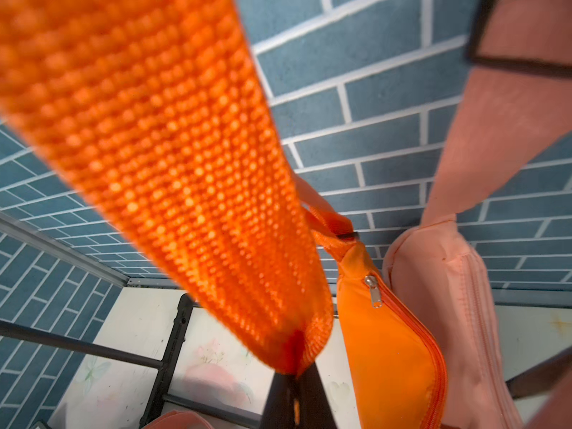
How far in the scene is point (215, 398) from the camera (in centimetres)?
46.5

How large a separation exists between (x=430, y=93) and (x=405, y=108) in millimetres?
20

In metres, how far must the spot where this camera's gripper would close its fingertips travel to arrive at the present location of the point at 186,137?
0.084

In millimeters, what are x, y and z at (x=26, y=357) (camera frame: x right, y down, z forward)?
(-665, 341, 619)

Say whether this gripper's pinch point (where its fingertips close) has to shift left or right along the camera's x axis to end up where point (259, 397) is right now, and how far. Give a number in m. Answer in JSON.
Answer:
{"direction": "left", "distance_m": 0.050}

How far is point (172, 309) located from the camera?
0.647 meters

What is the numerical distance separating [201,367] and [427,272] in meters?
0.492

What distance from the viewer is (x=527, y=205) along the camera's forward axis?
9.98 inches

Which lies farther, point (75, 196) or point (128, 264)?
point (128, 264)

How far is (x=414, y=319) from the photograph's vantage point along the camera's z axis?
0.769ft

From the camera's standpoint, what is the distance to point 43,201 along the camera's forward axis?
1.615ft

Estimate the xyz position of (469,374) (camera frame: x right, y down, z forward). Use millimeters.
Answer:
(180, 147, 228)

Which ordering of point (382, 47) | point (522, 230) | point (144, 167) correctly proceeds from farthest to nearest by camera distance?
point (522, 230)
point (382, 47)
point (144, 167)

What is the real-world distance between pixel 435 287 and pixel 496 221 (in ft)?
0.381

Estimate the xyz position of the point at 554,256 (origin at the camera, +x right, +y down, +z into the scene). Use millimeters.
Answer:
(351, 51, 306)

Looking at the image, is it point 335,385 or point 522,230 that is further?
point 335,385

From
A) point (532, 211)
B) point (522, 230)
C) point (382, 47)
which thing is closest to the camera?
point (382, 47)

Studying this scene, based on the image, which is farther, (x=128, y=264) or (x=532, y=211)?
(x=128, y=264)

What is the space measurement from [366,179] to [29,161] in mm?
513

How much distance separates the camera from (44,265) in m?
0.662

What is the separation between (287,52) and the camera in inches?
7.56

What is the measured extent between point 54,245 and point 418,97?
0.888m

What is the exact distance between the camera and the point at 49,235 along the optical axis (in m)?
0.644

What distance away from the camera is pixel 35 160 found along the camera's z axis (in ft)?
1.267

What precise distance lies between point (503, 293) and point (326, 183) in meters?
0.358

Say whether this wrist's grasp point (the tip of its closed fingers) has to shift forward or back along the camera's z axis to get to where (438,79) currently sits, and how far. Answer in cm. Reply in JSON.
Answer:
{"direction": "forward", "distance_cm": 8.9}

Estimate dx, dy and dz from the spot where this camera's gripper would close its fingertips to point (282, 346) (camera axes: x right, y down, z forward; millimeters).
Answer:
(-3, -13, -15)
